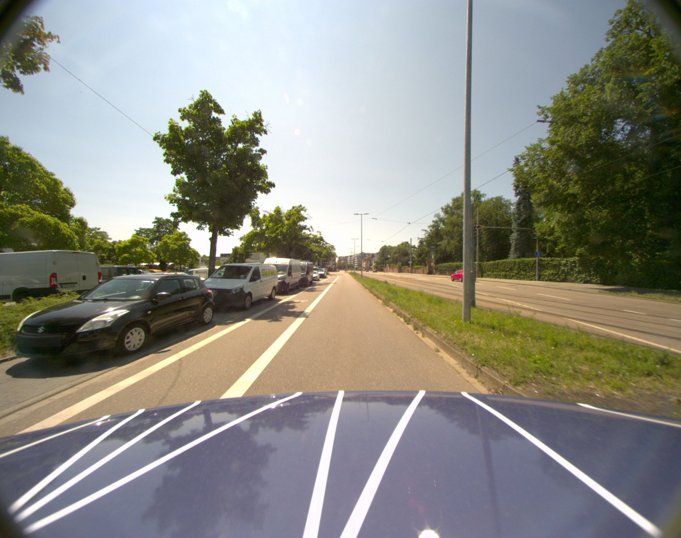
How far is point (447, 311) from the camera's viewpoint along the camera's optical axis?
788cm

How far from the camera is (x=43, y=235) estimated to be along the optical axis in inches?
741

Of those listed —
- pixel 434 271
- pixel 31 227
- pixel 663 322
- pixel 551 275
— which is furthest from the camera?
pixel 434 271

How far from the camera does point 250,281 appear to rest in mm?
9970

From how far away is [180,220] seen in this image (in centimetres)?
1337

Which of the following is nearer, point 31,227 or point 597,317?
point 597,317

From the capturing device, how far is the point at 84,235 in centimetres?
2553

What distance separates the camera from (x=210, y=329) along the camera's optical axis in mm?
7116

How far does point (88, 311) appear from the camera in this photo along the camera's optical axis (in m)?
4.55

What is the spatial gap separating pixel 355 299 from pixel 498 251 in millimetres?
48108

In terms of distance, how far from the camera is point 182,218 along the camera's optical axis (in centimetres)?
1368

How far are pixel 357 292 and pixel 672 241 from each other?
18.0 metres

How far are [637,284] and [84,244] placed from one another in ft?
163

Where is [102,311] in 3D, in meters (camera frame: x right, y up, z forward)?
(-4.58, -0.76, 4.58)

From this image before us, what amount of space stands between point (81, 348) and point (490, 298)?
16230 mm

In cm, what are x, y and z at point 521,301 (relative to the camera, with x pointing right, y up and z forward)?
(944, -157, 1257)

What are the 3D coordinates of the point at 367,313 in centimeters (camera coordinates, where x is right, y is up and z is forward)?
(98, -156, 908)

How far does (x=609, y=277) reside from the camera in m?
18.2

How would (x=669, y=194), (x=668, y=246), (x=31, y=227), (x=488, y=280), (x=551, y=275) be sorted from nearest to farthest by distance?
1. (x=669, y=194)
2. (x=668, y=246)
3. (x=31, y=227)
4. (x=551, y=275)
5. (x=488, y=280)

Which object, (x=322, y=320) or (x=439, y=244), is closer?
(x=322, y=320)

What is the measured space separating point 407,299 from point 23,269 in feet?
54.3

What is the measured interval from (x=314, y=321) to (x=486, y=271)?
33.9 metres

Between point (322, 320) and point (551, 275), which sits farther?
point (551, 275)
